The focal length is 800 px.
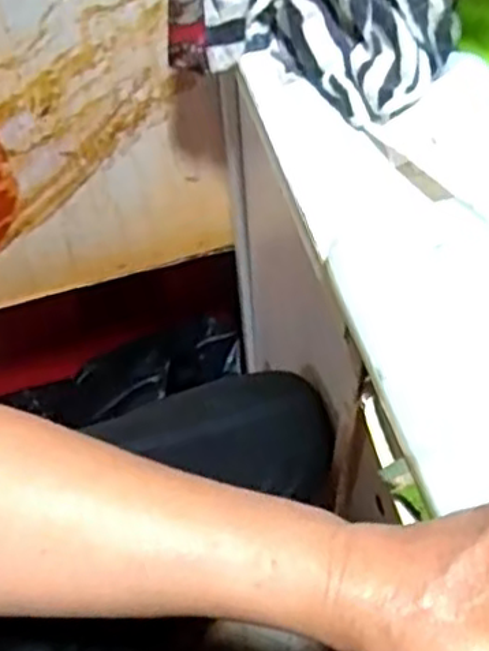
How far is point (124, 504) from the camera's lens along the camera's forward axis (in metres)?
0.286

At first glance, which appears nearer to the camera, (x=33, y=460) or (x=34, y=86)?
(x=33, y=460)

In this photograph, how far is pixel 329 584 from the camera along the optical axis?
273 mm

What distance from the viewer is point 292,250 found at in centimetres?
81.2

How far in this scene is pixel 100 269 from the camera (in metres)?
0.790

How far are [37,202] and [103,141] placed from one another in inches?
3.16

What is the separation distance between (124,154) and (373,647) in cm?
51.5

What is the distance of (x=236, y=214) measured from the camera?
0.784 meters

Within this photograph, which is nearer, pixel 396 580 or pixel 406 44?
pixel 396 580

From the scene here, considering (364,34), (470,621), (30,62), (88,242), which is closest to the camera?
(470,621)

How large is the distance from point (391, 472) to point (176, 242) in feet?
1.466

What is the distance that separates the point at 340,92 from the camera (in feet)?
1.698

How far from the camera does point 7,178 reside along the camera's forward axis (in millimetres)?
671

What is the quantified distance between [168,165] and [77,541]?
1.585 ft

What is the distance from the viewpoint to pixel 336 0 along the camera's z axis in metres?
0.511

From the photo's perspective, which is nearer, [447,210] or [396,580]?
[396,580]

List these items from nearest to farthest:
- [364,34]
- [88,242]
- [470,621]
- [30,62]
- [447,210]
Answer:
1. [470,621]
2. [447,210]
3. [364,34]
4. [30,62]
5. [88,242]

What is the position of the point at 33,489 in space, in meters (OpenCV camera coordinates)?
(-0.073, 0.057, 0.281)

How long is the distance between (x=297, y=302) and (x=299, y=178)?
1.227 feet

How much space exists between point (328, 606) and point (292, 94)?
0.364 metres

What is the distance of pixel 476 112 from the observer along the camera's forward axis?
496 mm

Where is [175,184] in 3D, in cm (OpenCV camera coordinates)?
(-5.9, -12.3, 73.4)

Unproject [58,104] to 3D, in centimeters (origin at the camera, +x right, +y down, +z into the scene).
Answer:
(-13.7, -16.2, 63.1)
